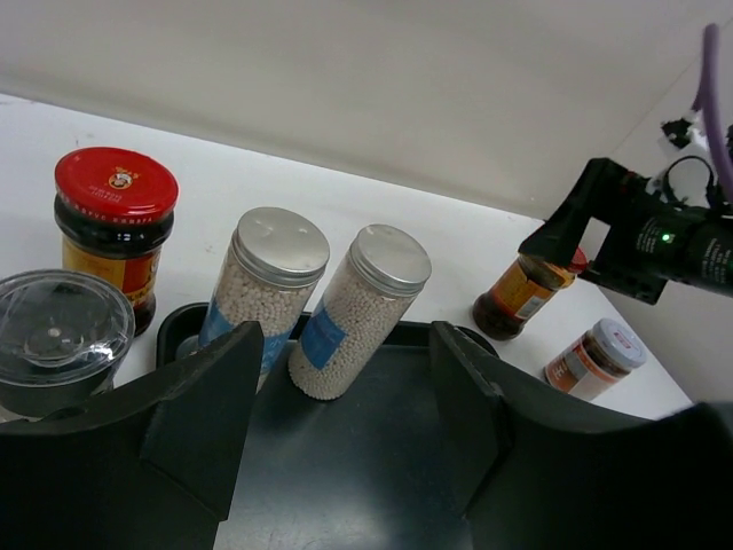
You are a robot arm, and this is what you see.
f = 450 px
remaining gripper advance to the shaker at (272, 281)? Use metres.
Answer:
Still 0.077 metres.
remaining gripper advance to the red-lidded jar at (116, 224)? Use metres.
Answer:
Still 0.102 metres.
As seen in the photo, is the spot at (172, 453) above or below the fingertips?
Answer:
In the photo, the spot at (172, 453) is below the fingertips.
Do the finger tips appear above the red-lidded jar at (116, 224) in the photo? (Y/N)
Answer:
N.
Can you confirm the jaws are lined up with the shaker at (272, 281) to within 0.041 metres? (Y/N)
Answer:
N
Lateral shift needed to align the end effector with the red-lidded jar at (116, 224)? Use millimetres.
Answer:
Best guess: 132 millimetres left.
